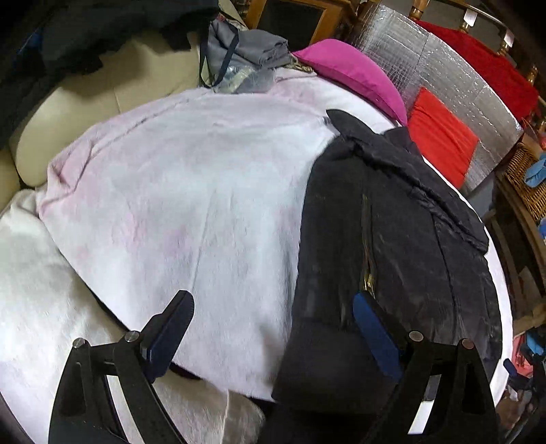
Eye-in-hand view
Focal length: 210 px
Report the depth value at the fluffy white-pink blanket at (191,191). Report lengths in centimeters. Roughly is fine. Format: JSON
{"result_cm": 22}
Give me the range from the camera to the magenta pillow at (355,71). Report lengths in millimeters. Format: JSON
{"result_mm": 426}
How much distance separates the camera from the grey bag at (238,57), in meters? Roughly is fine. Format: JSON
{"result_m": 0.37}
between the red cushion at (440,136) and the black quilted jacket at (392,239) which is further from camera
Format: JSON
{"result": "red cushion"}
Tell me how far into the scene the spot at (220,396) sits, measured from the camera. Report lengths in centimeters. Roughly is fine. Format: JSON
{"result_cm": 14}
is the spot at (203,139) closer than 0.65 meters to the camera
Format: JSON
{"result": true}
